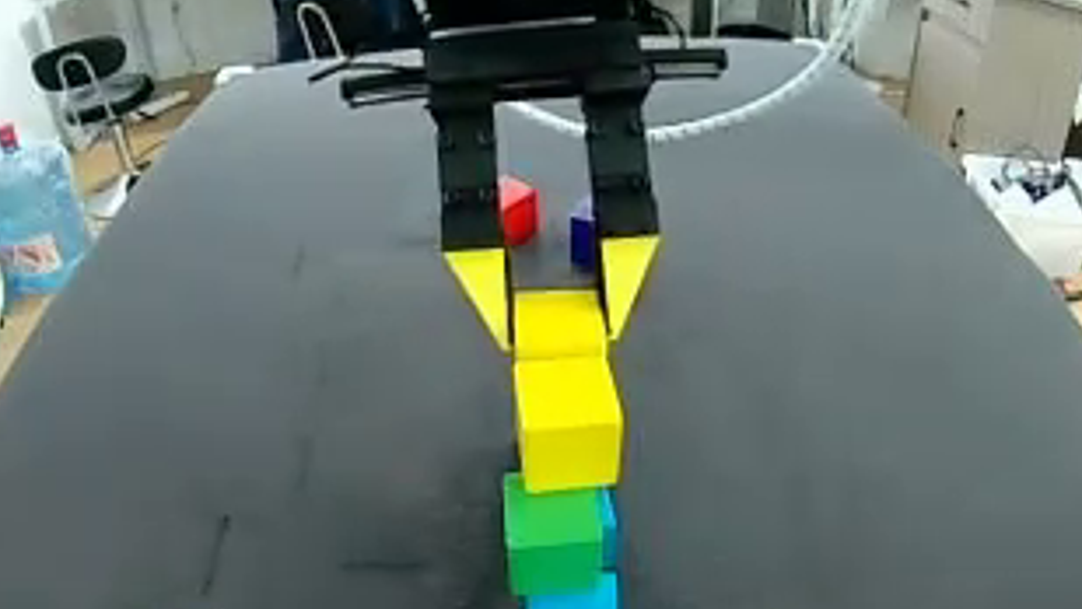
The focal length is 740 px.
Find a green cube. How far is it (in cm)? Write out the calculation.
Location: (555, 533)
Opposite edges: (505, 535), (604, 535)
Apparent span = 604 - 505 = 99 px
Physical span ≈ 3.0 cm
Distance = focal length × physical span / apparent span = 740 × 3.0 / 99 = 22.4 cm
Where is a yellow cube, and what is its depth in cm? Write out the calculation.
Location: (569, 400)
Opposite edges: (566, 360), (572, 489)
Apparent span = √((572 - 566)² + (489 - 360)²) = 129 px
Physical span ≈ 4.1 cm
Distance = focal length × physical span / apparent span = 740 × 4.1 / 129 = 23.5 cm
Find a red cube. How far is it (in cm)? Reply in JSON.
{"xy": [523, 208], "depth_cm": 44.1}
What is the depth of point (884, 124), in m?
0.571
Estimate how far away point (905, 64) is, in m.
1.990
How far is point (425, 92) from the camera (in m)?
0.252
